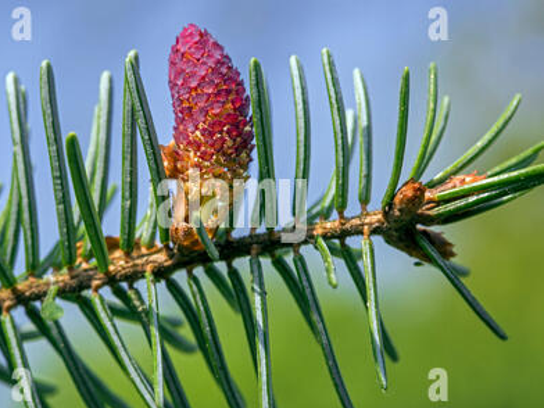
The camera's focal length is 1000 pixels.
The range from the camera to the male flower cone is 10.6 centimetres.
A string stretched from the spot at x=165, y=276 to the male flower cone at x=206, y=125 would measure 2.0 centimetres.
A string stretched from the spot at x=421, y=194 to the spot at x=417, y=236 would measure 0.6 centimetres.
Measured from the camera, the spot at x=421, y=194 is 10.9 centimetres away.
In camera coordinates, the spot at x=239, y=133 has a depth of 10.7 centimetres.
